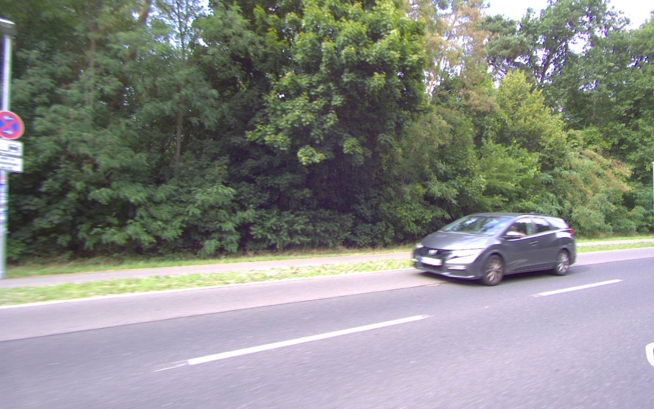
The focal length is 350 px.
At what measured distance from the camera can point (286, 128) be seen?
12.1 metres

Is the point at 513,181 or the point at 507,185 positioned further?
the point at 513,181

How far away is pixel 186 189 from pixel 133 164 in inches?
75.4

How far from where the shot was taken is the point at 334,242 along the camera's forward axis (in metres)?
15.9

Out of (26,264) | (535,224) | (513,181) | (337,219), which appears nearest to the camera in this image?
(535,224)

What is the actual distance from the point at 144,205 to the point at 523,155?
20.6 meters

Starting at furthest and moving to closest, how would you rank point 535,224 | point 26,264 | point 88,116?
point 88,116, point 26,264, point 535,224

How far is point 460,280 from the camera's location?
7210mm

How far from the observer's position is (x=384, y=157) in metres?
15.0

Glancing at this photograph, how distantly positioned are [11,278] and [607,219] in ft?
115

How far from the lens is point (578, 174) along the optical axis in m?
27.1

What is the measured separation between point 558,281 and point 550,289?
100 centimetres

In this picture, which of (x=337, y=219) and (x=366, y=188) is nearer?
(x=337, y=219)

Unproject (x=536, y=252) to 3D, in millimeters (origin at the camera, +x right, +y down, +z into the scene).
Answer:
(4663, 1032, 7784)

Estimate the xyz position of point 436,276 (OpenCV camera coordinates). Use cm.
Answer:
(233, 148, 746)

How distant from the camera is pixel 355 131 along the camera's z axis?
51.7 feet

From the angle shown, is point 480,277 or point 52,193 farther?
point 52,193

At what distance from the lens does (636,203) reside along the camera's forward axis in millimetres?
28374

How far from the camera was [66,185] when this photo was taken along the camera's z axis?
10.9 metres

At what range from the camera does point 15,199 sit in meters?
10.1

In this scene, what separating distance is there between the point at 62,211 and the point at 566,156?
28.1 meters

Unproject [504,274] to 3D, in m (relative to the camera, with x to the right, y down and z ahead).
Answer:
(4.01, 1.51, 7.89)

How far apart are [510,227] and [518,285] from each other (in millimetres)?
2830
